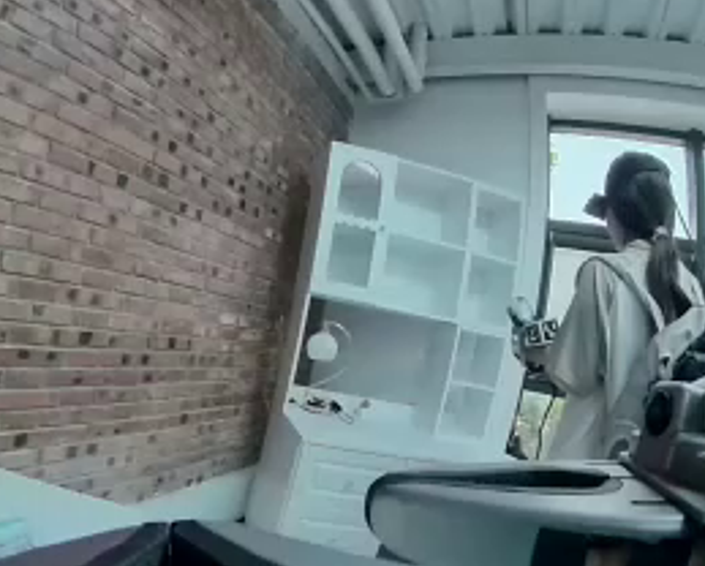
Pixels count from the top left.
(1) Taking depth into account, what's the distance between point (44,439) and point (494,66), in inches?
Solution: roughly 117.2 in
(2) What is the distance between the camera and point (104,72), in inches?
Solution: roughly 37.4 in
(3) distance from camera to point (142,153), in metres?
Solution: roughly 1.122 m
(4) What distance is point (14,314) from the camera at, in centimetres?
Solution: roughly 75.1 cm
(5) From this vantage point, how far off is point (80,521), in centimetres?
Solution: roughly 48.1 cm
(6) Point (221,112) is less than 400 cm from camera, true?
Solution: yes
